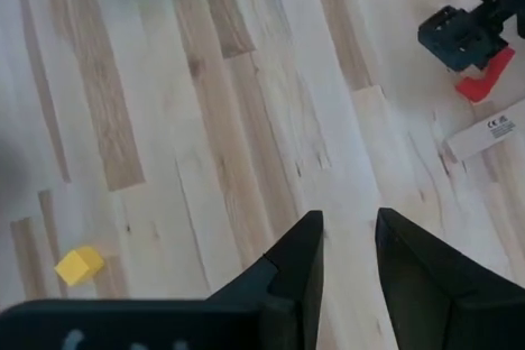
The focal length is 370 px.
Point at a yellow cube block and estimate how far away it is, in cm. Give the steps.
Location: (80, 266)
Edge pixels: (68, 253), (91, 277)
Size in pixels = sqrt((91 - 68)**2 + (277 - 253)**2) = 33 px
Real size ~ 3.8 cm
Distance = focal length * real size / size in pixels = 370 * 3.8 / 33 = 42.6 cm
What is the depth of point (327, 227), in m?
0.418
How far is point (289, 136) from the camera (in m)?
0.429
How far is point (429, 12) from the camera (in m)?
0.431
